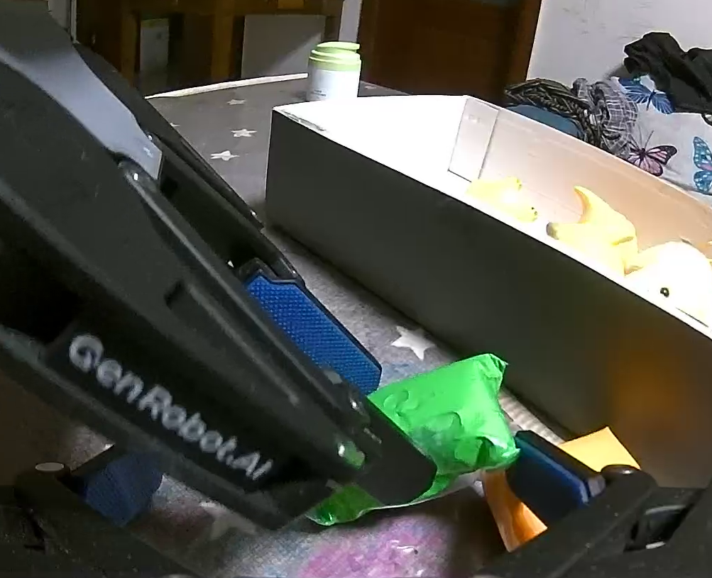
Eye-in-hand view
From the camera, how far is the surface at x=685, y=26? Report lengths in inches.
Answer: Close to 58.1 inches.
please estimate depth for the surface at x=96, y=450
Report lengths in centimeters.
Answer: 16.2 centimeters from the camera.
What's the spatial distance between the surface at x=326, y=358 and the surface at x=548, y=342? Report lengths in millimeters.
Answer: It comes to 90 millimeters.
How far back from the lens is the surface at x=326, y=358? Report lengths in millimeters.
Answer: I'd estimate 163 millimeters.
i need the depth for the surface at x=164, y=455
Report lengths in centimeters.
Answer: It's roughly 6.7 centimeters from the lens.
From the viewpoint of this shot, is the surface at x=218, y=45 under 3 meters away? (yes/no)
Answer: yes
